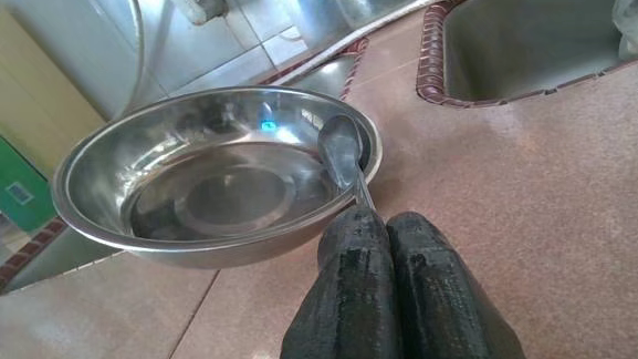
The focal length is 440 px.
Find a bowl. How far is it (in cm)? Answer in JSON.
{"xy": [210, 180], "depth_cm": 24.2}
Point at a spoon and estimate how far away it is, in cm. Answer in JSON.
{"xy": [340, 139], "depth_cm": 22.7}
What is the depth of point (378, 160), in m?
0.21
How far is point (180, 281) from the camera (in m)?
0.23
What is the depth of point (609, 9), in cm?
45.0
